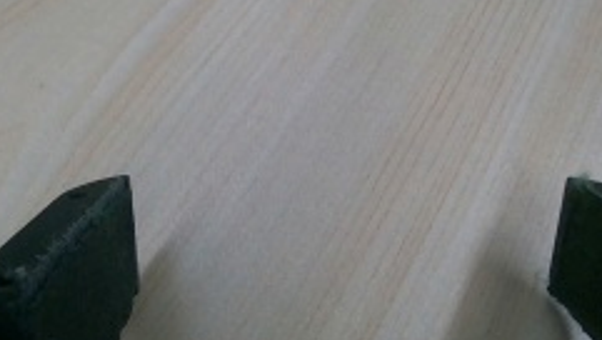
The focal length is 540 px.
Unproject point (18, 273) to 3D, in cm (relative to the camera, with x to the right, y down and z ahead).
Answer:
(-3.2, 1.2, 6.2)

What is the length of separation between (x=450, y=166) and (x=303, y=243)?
36 mm

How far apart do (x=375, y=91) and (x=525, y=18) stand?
0.148 feet

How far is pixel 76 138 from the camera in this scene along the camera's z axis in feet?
0.39

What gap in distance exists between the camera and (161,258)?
0.353ft

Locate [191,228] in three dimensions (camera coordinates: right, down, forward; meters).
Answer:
(-0.022, 0.012, 0.110)

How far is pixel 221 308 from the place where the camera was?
0.10 meters

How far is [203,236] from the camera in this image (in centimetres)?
11.0

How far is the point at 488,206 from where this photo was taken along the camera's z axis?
4.44 inches

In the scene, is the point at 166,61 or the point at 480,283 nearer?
the point at 480,283

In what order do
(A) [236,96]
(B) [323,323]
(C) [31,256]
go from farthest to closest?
(A) [236,96] > (B) [323,323] > (C) [31,256]

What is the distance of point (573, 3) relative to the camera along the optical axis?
0.454 ft

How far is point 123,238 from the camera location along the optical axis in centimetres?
8.6

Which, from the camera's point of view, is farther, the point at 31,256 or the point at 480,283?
the point at 480,283

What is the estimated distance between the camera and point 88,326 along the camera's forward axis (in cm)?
7.3

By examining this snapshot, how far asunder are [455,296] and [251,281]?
0.04m

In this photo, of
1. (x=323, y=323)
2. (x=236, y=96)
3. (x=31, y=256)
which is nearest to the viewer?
(x=31, y=256)

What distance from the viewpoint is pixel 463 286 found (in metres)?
0.10

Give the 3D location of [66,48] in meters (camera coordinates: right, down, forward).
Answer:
(-0.057, -0.030, 0.132)

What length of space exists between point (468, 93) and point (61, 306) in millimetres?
96

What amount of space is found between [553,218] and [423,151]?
3.0cm

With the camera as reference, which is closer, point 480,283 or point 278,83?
point 480,283

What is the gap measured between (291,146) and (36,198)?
0.181ft
